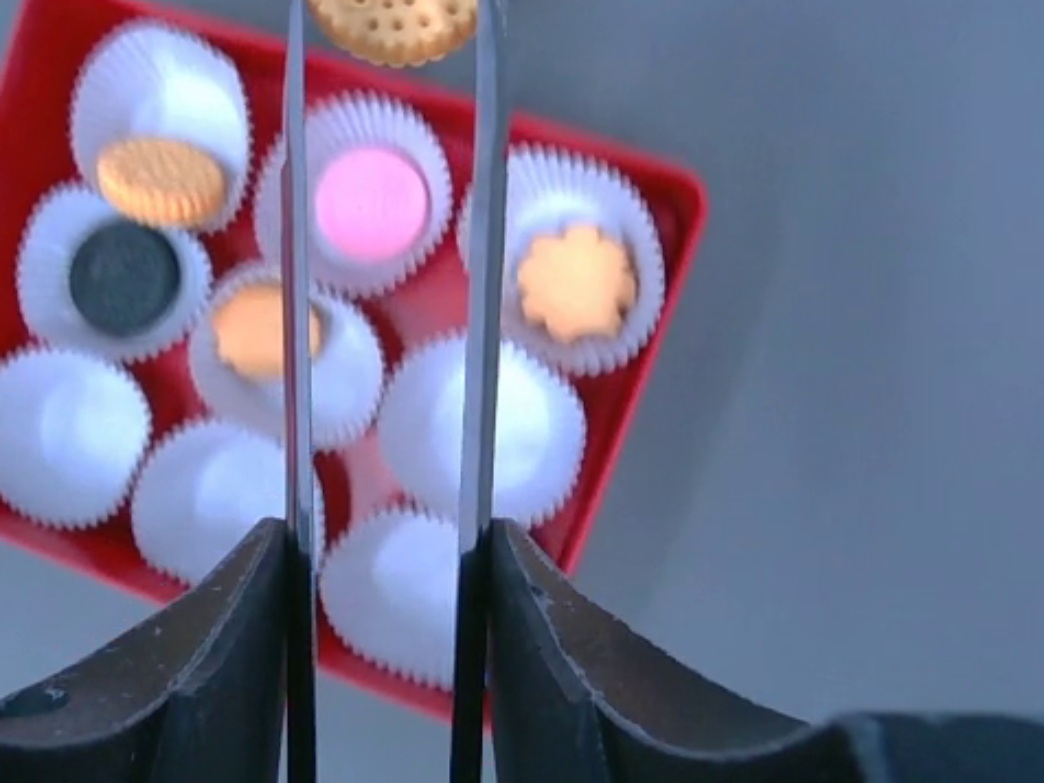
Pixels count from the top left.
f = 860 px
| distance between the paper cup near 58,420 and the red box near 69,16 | 16cm |
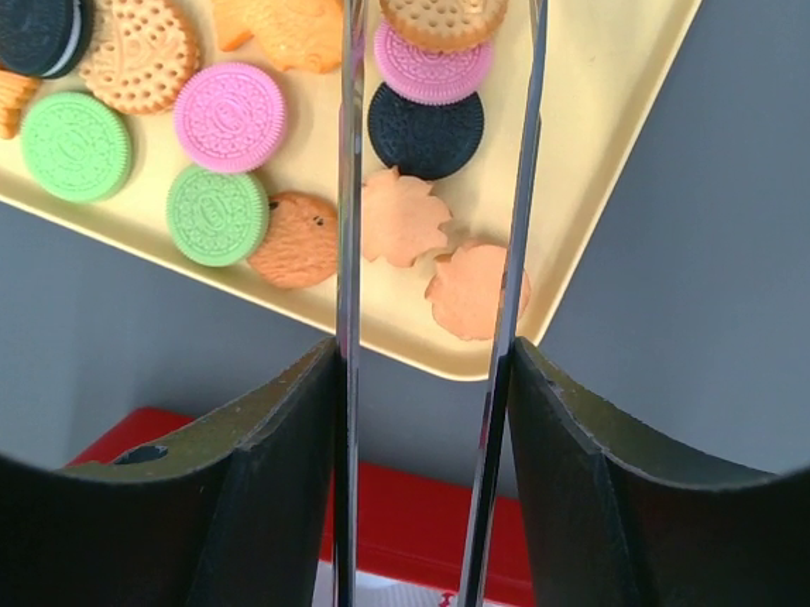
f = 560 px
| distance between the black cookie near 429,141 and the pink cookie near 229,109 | 8cm |
